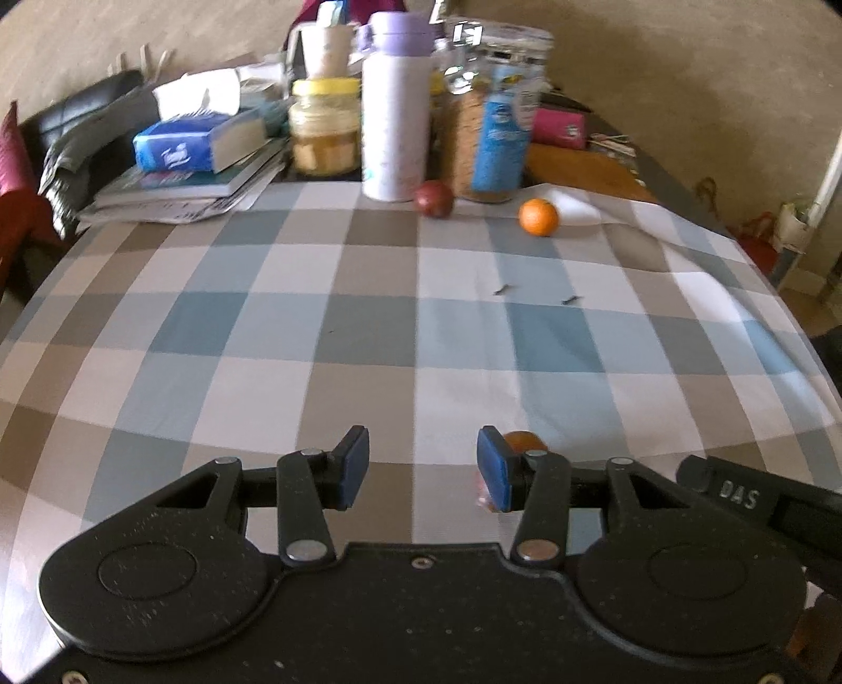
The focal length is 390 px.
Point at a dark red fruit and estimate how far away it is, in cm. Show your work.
Pixel: (433, 199)
Opposite edges: (415, 195), (453, 202)
Span in the image = sqrt((453 - 415)^2 + (202 - 195)^2) = 39 px
True span: about 3.6 cm
Depth = focal length * true span / span in the image = 390 * 3.6 / 39 = 36.0 cm
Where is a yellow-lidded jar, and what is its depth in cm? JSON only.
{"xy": [324, 127], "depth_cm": 36.7}
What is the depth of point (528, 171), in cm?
43.7
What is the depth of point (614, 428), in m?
0.217
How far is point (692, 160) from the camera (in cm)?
131.6
